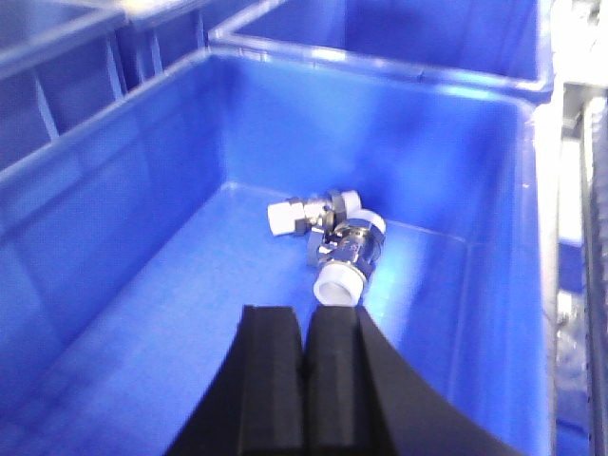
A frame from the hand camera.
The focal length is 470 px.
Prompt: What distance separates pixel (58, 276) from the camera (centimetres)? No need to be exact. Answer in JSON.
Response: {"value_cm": 33}

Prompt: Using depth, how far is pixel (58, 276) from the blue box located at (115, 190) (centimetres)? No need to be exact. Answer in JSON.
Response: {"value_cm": 8}

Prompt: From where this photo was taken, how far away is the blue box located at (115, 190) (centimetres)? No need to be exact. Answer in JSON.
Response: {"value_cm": 37}

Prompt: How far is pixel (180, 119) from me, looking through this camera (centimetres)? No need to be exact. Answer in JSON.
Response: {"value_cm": 43}

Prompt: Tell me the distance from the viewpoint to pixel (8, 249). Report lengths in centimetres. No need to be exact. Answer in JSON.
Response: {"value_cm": 29}

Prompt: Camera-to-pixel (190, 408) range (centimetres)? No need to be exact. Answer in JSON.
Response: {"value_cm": 33}

